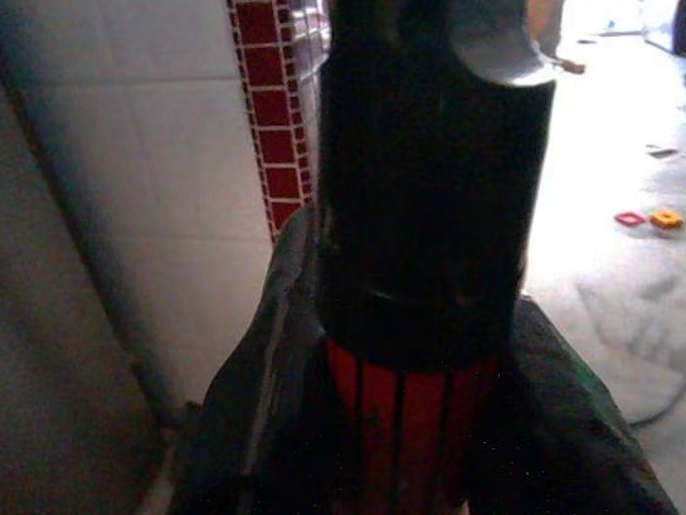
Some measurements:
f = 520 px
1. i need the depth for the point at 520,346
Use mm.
66 mm or so.
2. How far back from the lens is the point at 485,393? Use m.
It's roughly 0.062 m from the lens.
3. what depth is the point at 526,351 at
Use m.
Roughly 0.065 m.
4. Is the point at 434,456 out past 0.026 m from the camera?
Yes
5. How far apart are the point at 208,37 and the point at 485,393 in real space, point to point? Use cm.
Straight line: 66.2 cm.
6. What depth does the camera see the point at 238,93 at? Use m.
It's roughly 0.657 m from the lens.
